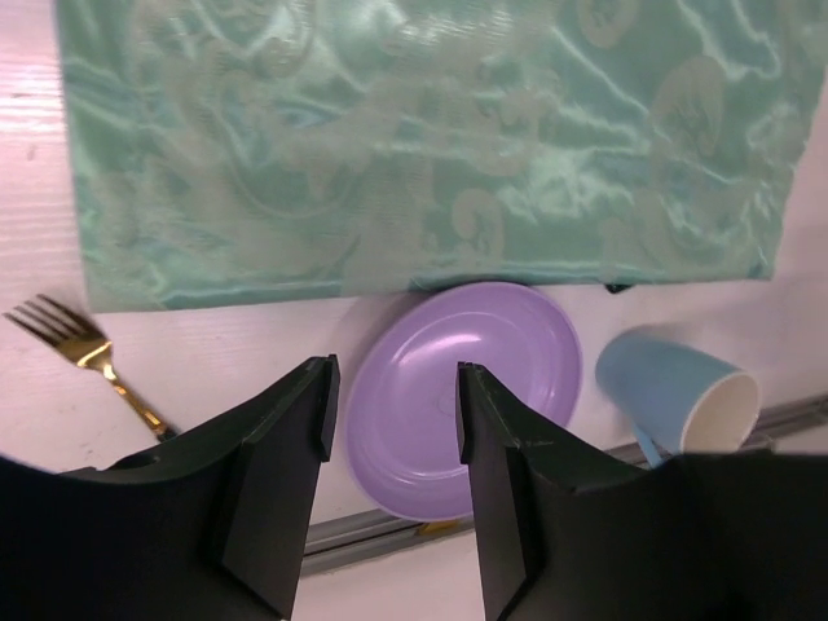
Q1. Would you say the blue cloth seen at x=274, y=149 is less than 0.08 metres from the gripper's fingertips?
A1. No

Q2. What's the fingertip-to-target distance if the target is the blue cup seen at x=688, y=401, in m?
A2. Approximately 0.293 metres

